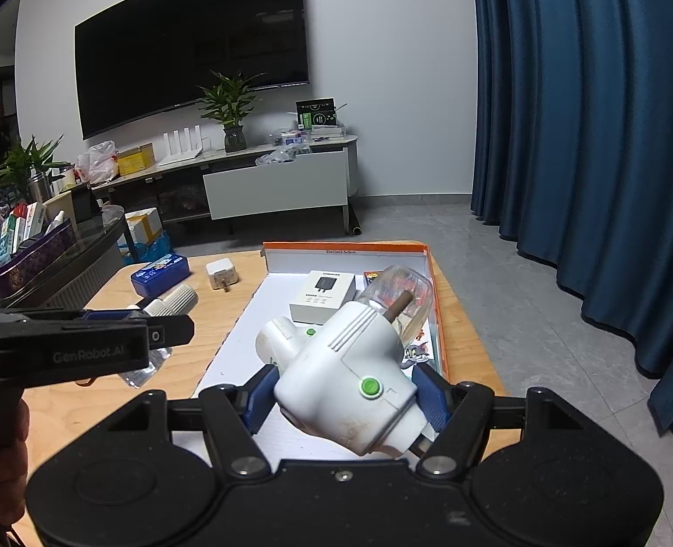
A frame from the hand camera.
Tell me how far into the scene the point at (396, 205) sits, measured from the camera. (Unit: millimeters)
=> 1841 mm
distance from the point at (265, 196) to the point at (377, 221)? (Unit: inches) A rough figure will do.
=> 24 in
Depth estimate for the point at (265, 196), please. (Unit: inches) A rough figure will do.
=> 52 in
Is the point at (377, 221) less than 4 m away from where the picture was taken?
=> yes
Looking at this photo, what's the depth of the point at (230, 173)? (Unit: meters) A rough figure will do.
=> 1.25 m
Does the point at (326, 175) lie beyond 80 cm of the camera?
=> yes
